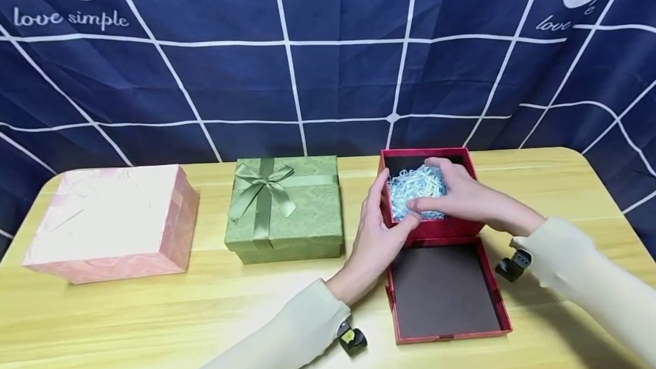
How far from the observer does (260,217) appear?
18.71 inches

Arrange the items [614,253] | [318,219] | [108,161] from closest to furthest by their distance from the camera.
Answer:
[318,219], [614,253], [108,161]

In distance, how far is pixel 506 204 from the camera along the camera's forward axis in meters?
0.391

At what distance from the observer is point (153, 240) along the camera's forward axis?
0.465 m

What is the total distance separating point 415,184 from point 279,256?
236 mm

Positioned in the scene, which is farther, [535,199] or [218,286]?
[535,199]

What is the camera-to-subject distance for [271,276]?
21.23 inches

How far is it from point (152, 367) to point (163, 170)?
0.285 m

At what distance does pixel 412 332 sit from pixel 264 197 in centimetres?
29.1

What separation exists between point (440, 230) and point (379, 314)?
0.161m

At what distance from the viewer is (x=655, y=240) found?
0.517 m

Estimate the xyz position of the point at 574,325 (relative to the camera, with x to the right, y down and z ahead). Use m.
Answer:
(0.349, 0.224, 0.454)

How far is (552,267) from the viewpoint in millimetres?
348

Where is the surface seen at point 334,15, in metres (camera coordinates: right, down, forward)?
(0.008, -0.225, 0.403)

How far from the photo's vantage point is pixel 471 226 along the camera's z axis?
1.664 ft

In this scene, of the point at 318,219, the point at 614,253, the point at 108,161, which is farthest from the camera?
the point at 108,161

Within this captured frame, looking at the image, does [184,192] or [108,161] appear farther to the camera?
[108,161]

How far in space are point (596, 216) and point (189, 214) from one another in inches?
27.55

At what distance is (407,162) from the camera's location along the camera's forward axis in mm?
585

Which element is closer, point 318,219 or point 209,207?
point 318,219

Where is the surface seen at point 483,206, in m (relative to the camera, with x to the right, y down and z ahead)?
(0.190, 0.030, 0.397)

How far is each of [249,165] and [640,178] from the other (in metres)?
0.647

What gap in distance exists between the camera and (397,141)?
2.059 ft
